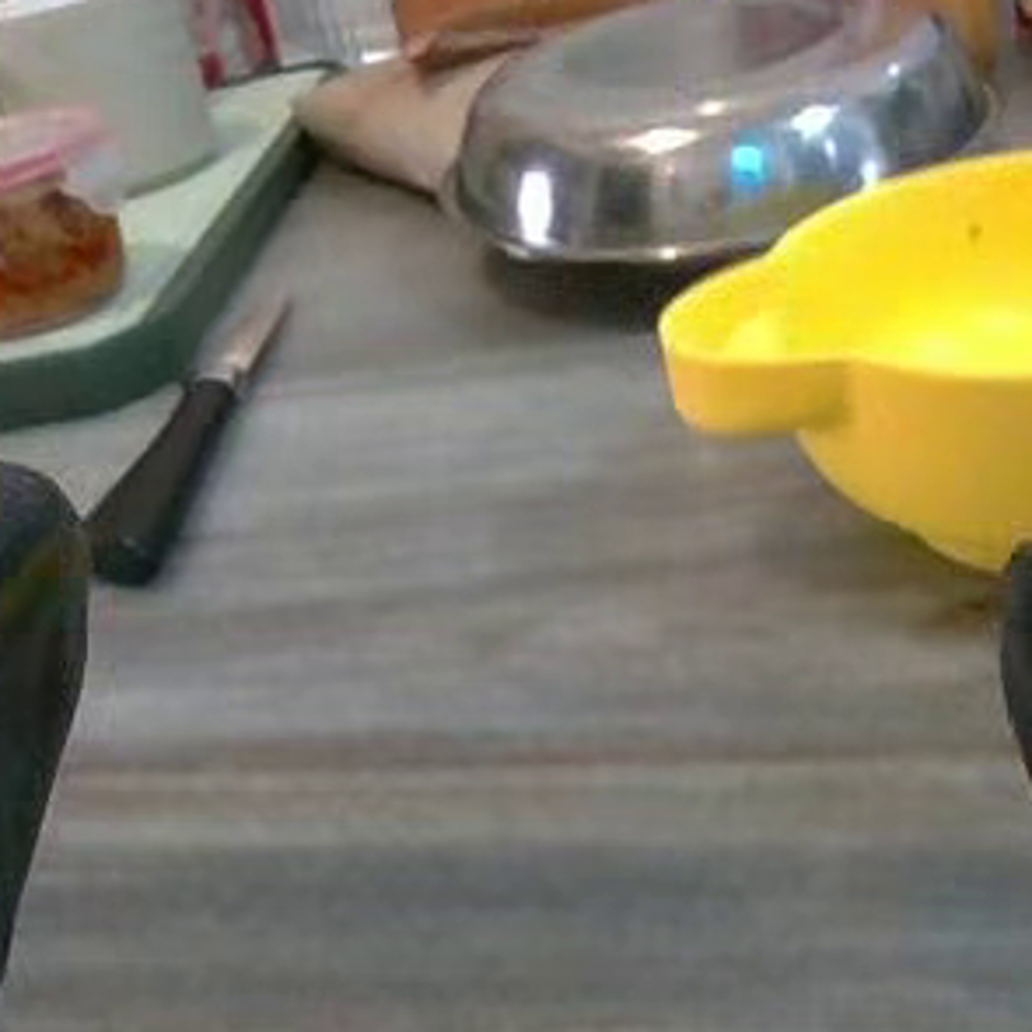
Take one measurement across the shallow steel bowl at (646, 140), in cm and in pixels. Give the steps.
Real size: about 16.1 cm
Edges: (449, 184), (975, 67)
Apparent size = sqrt((975 - 449)^2 + (184 - 67)^2) = 539 px
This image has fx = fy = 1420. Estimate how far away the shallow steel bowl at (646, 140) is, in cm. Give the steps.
Depth = focal length * real size / apparent size = 1420 * 16.1 / 539 = 42.4 cm
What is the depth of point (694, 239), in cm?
39.0
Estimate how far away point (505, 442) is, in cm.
36.5
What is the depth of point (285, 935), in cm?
23.2
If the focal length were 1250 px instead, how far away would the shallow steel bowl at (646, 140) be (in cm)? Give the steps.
Depth = focal length * real size / apparent size = 1250 * 16.1 / 539 = 37.3 cm
